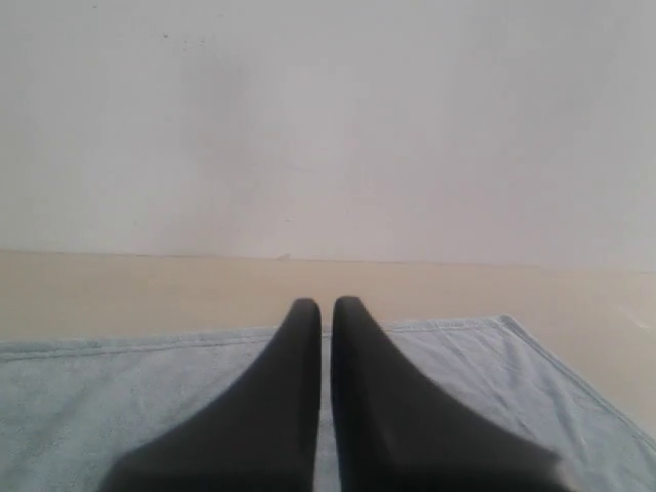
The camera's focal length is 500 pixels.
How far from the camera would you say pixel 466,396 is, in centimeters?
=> 53.5 cm.
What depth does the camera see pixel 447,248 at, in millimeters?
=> 863 mm.
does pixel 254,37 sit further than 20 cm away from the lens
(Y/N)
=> Y.
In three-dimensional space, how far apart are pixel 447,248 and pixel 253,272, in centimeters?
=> 35.1 cm.
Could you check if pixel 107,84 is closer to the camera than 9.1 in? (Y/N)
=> N.
